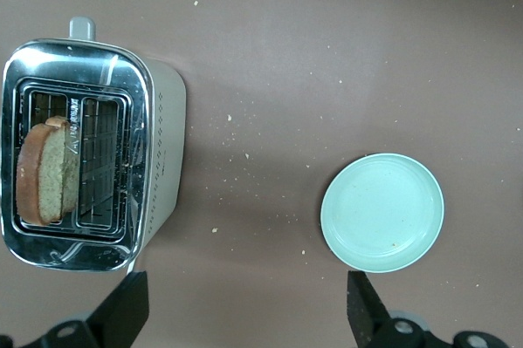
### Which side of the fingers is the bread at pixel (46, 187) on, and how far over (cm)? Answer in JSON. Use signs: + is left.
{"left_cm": 20.1}

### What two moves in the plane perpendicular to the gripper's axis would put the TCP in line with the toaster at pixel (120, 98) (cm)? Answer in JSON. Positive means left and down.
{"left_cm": 14.1, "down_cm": -9.8}

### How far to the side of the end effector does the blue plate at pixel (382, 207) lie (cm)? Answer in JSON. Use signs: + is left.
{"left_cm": -19.4}

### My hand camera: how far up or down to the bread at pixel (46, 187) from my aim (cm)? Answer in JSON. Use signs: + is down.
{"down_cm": -1.3}

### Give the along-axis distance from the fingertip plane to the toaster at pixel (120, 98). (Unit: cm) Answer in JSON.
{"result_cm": 18.6}

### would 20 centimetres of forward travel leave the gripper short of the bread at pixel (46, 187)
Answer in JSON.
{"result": false}

